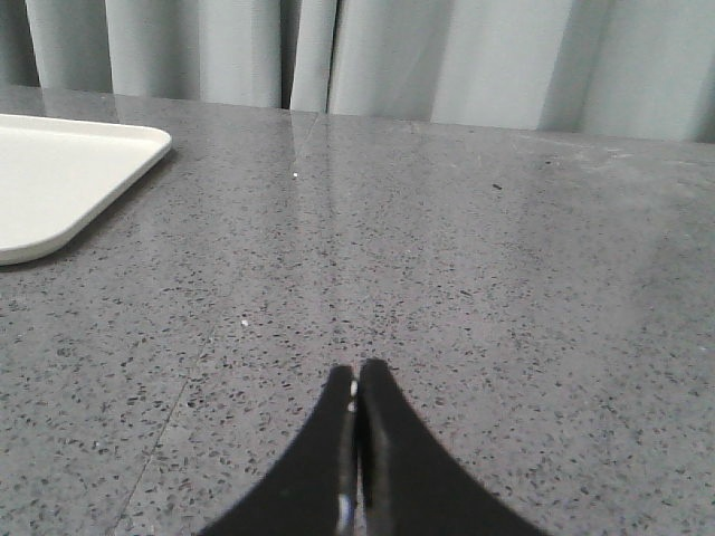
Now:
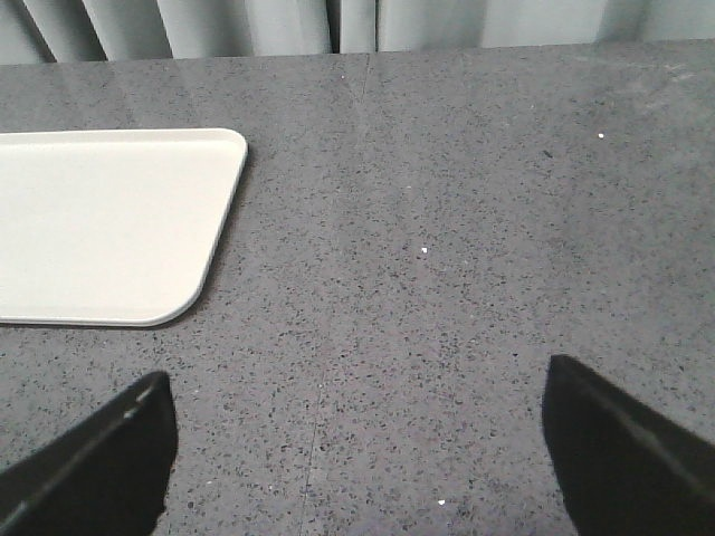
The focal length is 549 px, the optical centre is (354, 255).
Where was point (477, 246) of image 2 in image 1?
[422, 240]
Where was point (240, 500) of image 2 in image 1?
[40, 458]
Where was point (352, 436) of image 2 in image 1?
[239, 393]
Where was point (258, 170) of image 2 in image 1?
[179, 166]
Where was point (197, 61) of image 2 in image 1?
[137, 98]
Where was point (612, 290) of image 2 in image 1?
[578, 286]
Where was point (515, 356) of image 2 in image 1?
[468, 331]
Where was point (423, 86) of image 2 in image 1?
[371, 135]
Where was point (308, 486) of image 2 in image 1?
[158, 446]
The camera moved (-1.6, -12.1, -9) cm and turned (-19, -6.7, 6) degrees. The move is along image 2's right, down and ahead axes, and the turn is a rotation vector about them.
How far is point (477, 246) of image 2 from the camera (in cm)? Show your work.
Same point in image 1: (422, 240)
Lens distortion: small
With the camera's turn undone = (422, 240) rotated by (19, 6.7, -6) degrees = (484, 35)
Parallax in y = 35 - 246 = -211 px
Pixels from centre = 35 - 255 = -220 px
Depth = (focal length * move down - pixels from centre * move ahead) / parallax = (549 * (-12.1) - (-220) * (-9)) / (-211) = (-6642.9 - 1980) / (-211) = -8622.9 / (-211) = 40.9 cm
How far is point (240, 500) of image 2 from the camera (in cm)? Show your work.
Same point in image 1: (40, 458)
Lens distortion: small
With the camera's turn undone = (40, 458) rotated by (19, 6.7, -6) degrees = (149, 287)
Parallax in y = 287 - 500 = -213 px
Pixels from centre = 287 - 255 = 32 px
Depth = (focal length * move down - pixels from centre * move ahead) / parallax = (549 * (-12.1) - 32 * (-9)) / (-213) = (-6642.9 - (-288)) / (-213) = -6354.9 / (-213) = 29.8 cm
